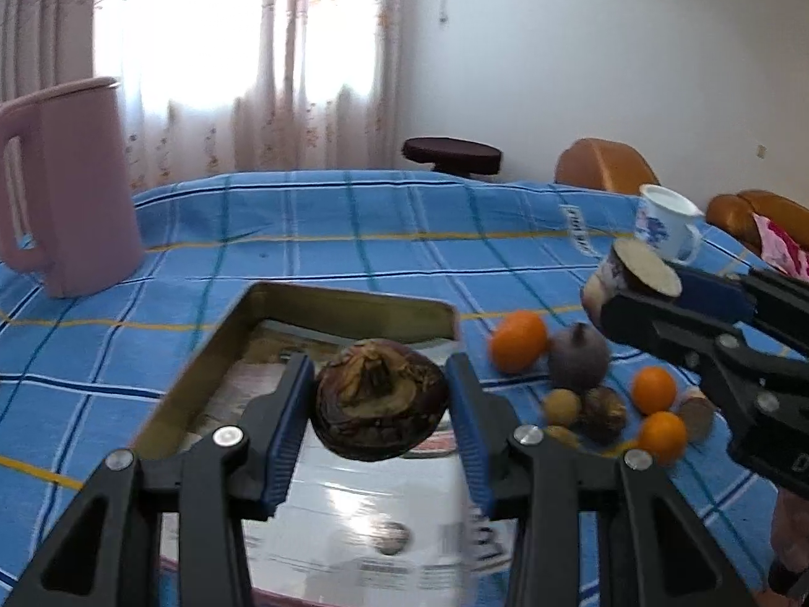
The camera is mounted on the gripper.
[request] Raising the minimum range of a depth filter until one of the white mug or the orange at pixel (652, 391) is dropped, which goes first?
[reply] The orange.
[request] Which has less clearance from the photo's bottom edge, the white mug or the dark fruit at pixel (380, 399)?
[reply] The dark fruit.
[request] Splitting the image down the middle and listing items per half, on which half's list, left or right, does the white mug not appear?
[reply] Left.
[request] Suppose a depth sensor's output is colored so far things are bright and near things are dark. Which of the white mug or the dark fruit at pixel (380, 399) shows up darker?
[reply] The dark fruit.
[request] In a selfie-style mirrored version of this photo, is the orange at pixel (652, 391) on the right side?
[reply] No.
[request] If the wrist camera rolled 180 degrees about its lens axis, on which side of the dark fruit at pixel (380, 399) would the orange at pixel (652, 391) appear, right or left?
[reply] Left.
